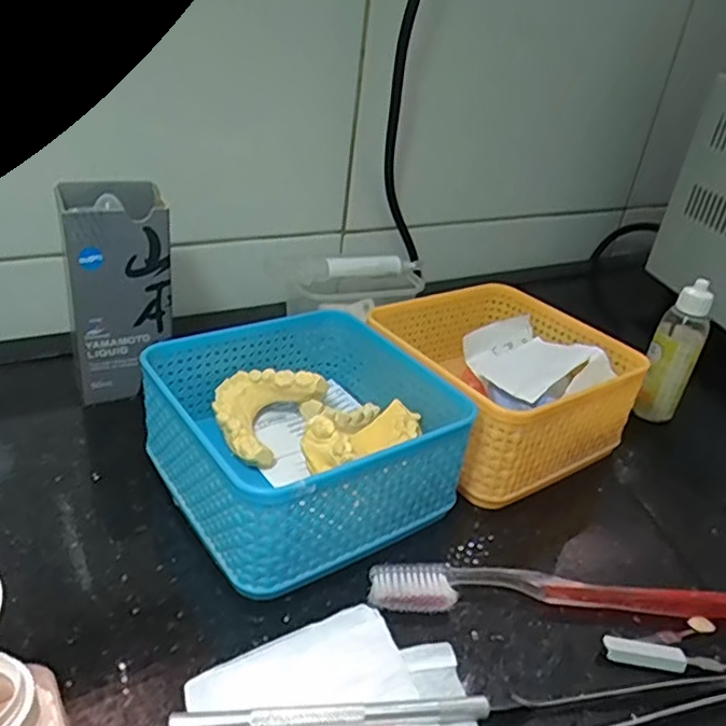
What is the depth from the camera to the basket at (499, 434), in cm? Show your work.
Opposite edges: (472, 286), (574, 473)
True size across the view ≈ 13.4 cm
Size in the image = √((574 − 472)² + (473 − 286)²) = 213 px
Focal length ≈ 640 px
Distance from the camera = focal length × true size / size in the image = 640 × 13.4 / 213 = 40.3 cm
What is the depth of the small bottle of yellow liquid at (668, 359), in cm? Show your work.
Opposite edges: (705, 278), (644, 420)
True size across the view ≈ 11.2 cm
Size in the image = √((705 − 644)² + (420 − 278)²) = 155 px
Distance from the camera = focal length × true size / size in the image = 640 × 11.2 / 155 = 46.2 cm
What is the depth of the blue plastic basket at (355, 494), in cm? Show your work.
Opposite edges: (144, 414), (477, 414)
True size across the view ≈ 17.2 cm
Size in the image = 477 − 144 = 333 px
Distance from the camera = focal length × true size / size in the image = 640 × 17.2 / 333 = 33.1 cm
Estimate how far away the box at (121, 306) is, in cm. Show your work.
Opposite edges: (108, 180), (133, 396)
True size across the view ≈ 13.3 cm
Size in the image = √((133 − 108)² + (396 − 180)²) = 217 px
Distance from the camera = focal length × true size / size in the image = 640 × 13.3 / 217 = 39.2 cm
